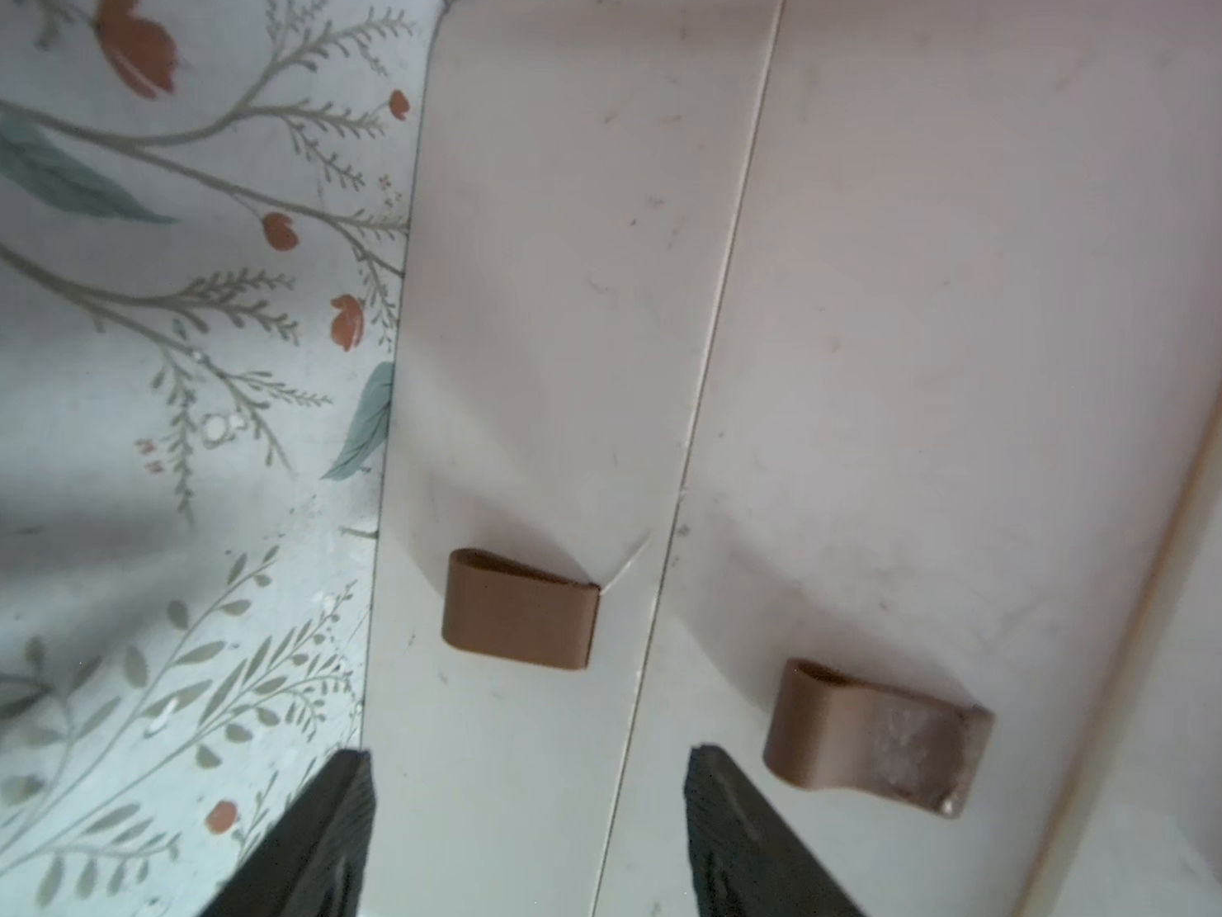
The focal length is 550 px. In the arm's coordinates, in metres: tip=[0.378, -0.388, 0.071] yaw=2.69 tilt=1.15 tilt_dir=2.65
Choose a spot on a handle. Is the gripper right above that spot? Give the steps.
Handle: pixel (517, 612)
Spot straight below the gripper: (260, 647)
Offset right in the picture ≈ 0.031 m
Offset up in the picture ≈ 0.001 m
Picture right, in the arm's axes = (cos(yaw), sin(yaw)) = (cos(2.69), sin(2.69)) = (-0.900, 0.436)
Picture up, in the arm's axes = (-sin(yaw), cos(yaw)) = (-0.436, -0.900)
Move = offset right * picture right + offset up * picture up = 0.031 * (-0.900, 0.436) + 0.001 * (-0.436, -0.900) = (-0.028, 0.013) m
New position = tip + move = (0.378, -0.388) + (-0.028, 0.013) = (0.350, -0.375) m
Distance to move = sqrt((-0.028)^2 + 0.013^2) = 0.031 m
Lined up (within 0.02 m)? 0.031 >= 0.02, so no
